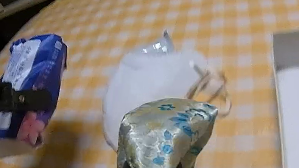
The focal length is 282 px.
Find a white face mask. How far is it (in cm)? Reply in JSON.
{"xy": [148, 73], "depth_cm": 34.3}
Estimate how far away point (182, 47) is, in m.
0.391
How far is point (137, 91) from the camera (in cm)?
33.6
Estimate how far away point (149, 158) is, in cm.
11.9
